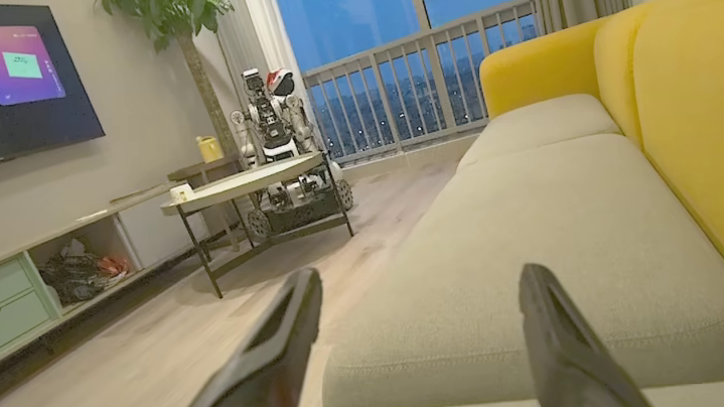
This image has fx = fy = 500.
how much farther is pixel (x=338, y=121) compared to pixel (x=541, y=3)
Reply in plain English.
The depth gap between pixel (x=541, y=3) and the farther pixel (x=338, y=121) is 0.94 m.
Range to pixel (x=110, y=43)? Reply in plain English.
Pixel (x=110, y=43) appears at a camera distance of 2.88 m.
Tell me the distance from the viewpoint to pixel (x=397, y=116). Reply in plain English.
Along the camera's viewing axis, pixel (x=397, y=116) is 3.60 m out.
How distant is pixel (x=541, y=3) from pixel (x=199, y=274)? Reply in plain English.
The actual distance between pixel (x=199, y=274) and pixel (x=541, y=3) is close to 2.46 m.
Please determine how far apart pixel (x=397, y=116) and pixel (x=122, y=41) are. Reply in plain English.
The distance from pixel (x=397, y=116) to pixel (x=122, y=41) is 1.77 m.
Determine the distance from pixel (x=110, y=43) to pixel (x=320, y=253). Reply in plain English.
The distance of pixel (x=110, y=43) from pixel (x=320, y=253) is about 1.72 m.
